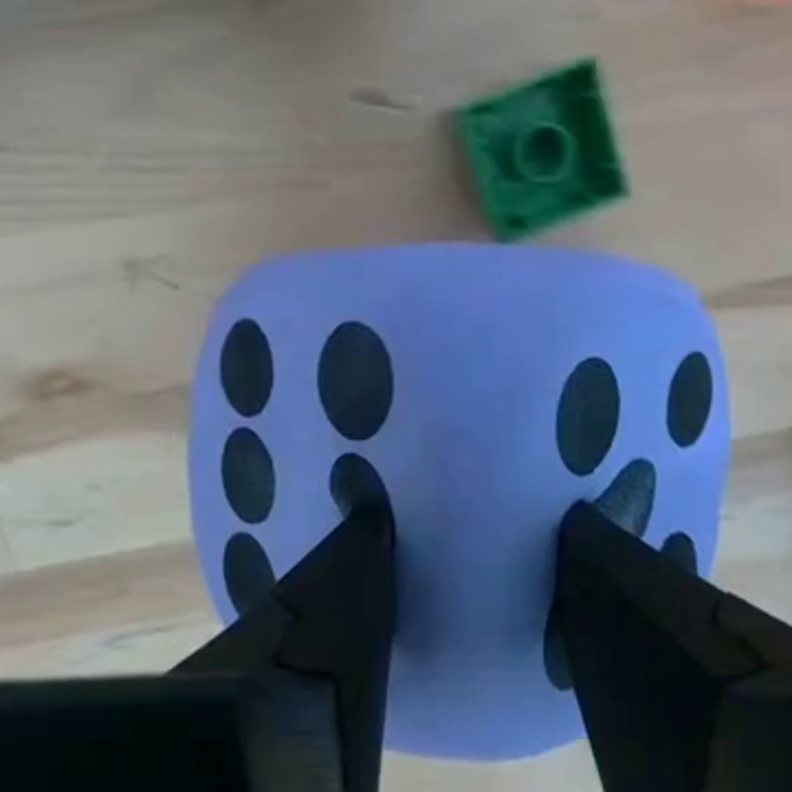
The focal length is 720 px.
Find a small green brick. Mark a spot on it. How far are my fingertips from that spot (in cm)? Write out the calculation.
Where the fingertips would meet: pixel (472, 528), depth ≈ 11.0 cm
Small green brick: pixel (535, 130), depth ≈ 16.0 cm
Forward = object depth − fingertip depth = 16.0 − 11.0 = 5.0 cm
Right of the fingertips ≈ 1.9 cm
Down from the fingertips ≈ -8.0 cm
Distance = √(forward² + right² + down²) = √(5.0² + 1.9² + (-8.0)²) = 9.6 cm
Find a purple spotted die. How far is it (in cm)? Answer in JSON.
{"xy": [476, 383], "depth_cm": 9.2}
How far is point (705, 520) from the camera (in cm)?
12.3
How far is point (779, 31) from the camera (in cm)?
17.2
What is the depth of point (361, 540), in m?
0.090
